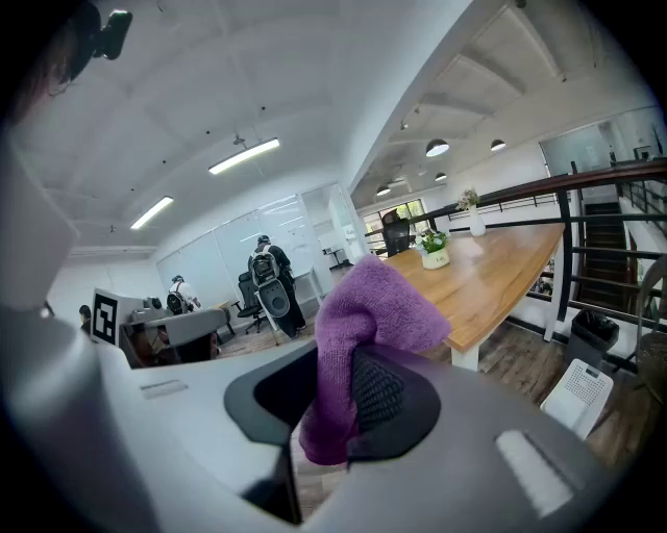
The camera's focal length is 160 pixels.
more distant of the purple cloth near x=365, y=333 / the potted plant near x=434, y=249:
the potted plant
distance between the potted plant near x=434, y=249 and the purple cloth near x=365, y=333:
2.3 feet
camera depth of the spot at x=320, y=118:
7.6 feet
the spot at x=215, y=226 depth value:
10.2 feet
